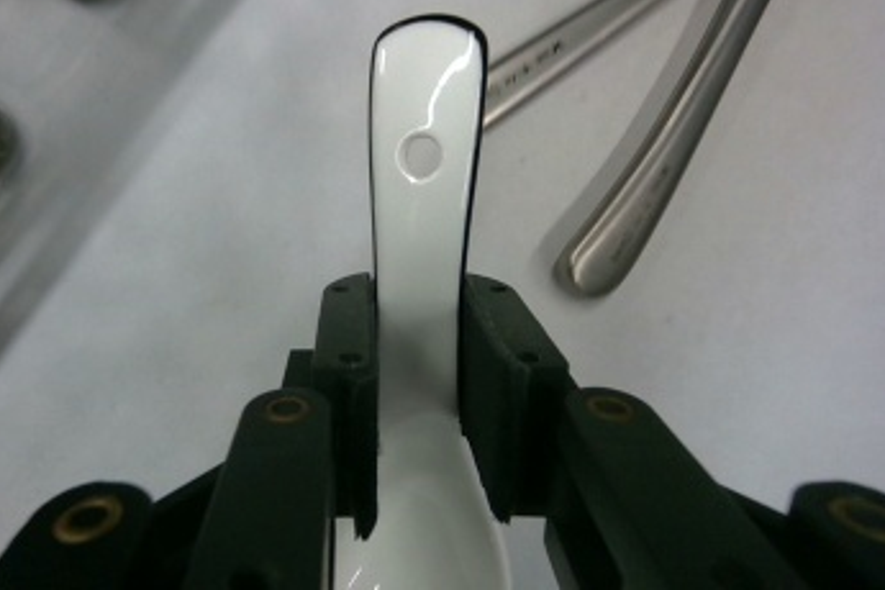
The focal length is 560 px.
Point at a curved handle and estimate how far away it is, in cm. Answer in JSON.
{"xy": [598, 260], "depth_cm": 14.2}
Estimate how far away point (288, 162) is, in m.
0.14
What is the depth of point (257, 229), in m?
0.14
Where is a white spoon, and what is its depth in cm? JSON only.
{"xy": [432, 547], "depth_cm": 9.3}
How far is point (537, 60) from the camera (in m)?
0.15
